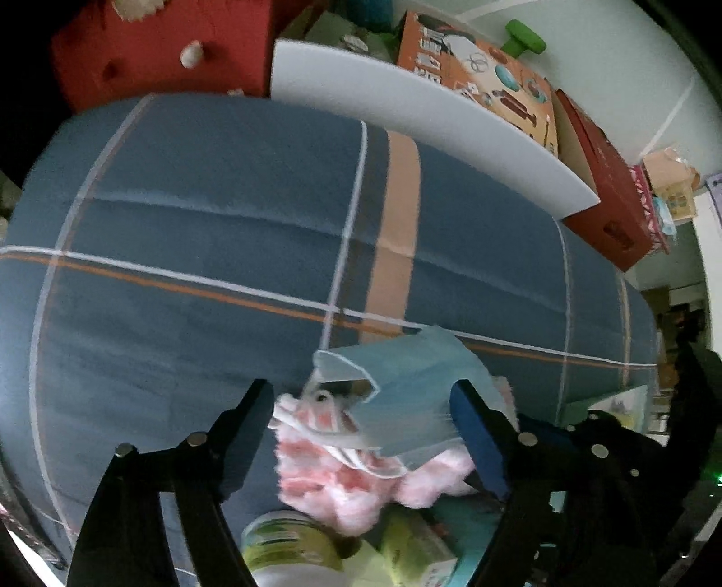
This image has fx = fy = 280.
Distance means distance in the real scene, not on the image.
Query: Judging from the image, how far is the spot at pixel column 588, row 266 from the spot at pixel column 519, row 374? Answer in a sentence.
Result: My estimate is 20.6 cm.
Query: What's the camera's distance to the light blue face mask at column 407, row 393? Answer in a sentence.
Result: The camera is 11.3 cm from the light blue face mask at column 407, row 393.
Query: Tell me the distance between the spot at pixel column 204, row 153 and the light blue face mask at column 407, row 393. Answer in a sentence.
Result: I get 19.1 cm.
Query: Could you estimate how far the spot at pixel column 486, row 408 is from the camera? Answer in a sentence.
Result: It's roughly 8.9 cm from the lens.
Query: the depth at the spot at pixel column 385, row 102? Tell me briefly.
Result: Roughly 19.3 cm.
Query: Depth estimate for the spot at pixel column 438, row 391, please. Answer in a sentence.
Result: The spot at pixel column 438, row 391 sits about 11.9 cm away.
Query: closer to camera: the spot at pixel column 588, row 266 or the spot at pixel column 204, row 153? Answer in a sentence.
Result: The spot at pixel column 204, row 153 is closer.
